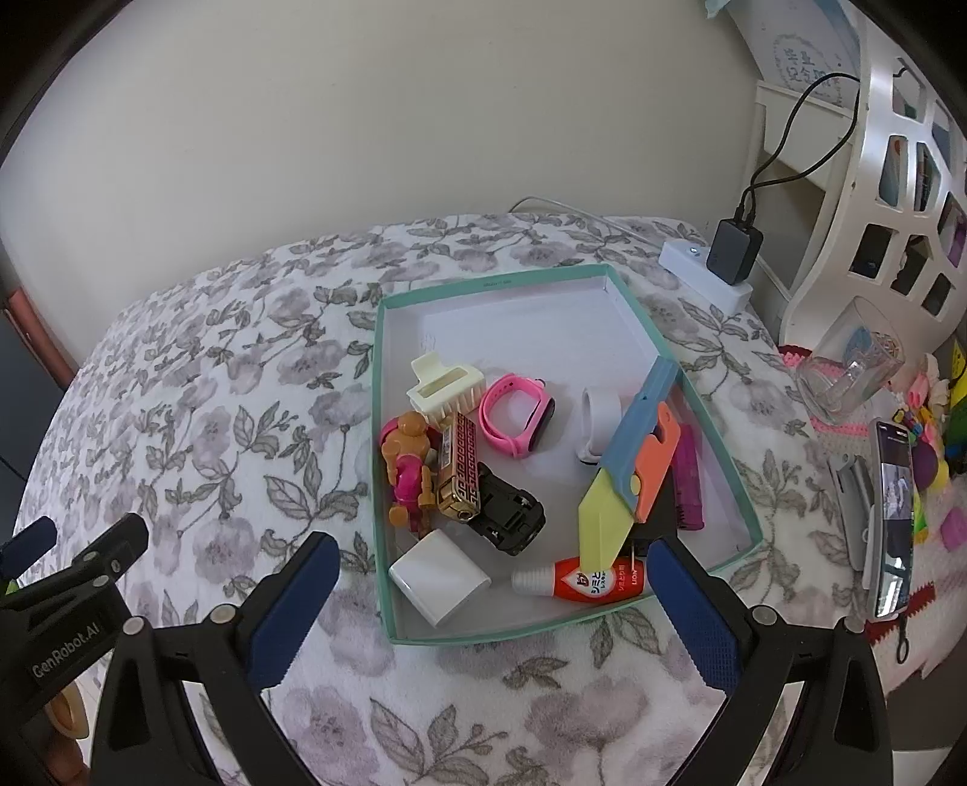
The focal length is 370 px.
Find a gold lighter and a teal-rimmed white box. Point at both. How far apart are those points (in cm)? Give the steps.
Gold lighter: pixel (460, 478), depth ≈ 20.9 cm
Teal-rimmed white box: pixel (713, 496), depth ≈ 22.6 cm
Offset in the image plane ≈ 17.6 cm
Depth offset = 22.6 - 20.9 = 1.7 cm
Straight-line distance = √(offset in the image plane² + depth offset²) = √(17.6² + 1.7²) = 17.7 cm
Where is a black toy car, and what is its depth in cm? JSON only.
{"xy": [508, 514], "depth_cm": 19.8}
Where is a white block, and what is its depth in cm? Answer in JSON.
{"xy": [439, 578], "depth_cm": 18.9}
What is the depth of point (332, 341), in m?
0.35
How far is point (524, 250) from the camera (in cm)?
41.4
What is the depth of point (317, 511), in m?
0.25
